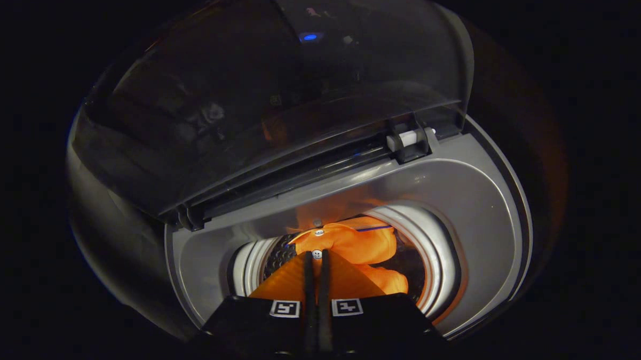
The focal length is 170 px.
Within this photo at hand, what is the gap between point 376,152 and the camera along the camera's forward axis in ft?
0.37

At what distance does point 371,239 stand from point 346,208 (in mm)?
46

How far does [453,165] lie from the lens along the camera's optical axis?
0.09 m

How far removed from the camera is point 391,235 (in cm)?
14.8

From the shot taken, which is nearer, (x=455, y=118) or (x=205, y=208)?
(x=455, y=118)

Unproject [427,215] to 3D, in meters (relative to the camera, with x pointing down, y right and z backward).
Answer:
(0.038, 0.102, -0.142)

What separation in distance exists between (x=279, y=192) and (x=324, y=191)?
34 millimetres

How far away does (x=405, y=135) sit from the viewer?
0.323 feet

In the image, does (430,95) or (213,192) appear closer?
(430,95)

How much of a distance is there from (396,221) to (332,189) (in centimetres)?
8.0

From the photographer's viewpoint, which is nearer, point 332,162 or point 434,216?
point 332,162

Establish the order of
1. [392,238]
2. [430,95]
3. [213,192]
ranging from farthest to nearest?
1. [392,238]
2. [213,192]
3. [430,95]

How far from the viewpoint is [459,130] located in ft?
0.33

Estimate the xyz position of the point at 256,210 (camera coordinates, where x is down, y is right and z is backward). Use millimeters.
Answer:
(27, -49, -128)

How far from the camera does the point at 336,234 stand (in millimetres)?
154

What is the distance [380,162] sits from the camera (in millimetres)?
112

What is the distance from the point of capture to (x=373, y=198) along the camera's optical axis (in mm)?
129

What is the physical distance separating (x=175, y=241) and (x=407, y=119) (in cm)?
27.3

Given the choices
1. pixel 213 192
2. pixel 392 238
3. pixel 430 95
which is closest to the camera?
pixel 430 95

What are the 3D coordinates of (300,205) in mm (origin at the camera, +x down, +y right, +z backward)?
(20, -14, -120)

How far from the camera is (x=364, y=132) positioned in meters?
0.10

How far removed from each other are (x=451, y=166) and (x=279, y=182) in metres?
0.13

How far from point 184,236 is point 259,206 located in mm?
119
